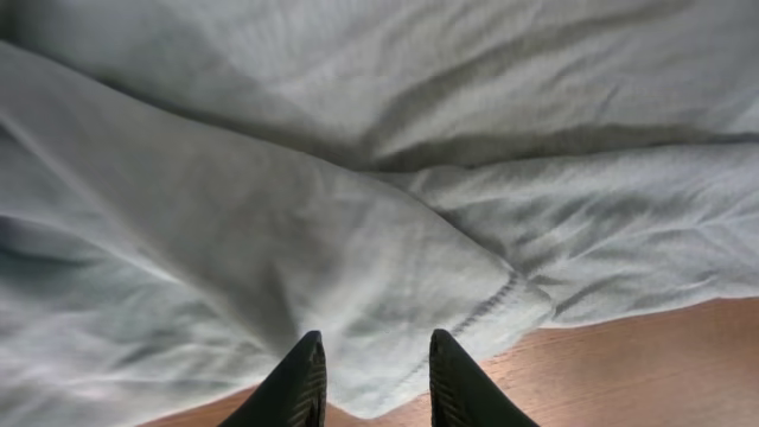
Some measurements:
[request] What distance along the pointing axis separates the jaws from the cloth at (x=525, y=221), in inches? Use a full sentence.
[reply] The forward distance from the fingertips along the tool axis to the cloth at (x=525, y=221) is 2.9 inches.
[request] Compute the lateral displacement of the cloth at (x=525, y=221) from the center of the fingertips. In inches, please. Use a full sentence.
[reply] Lining my fingers up with the cloth at (x=525, y=221) takes a sideways move of 2.4 inches right.
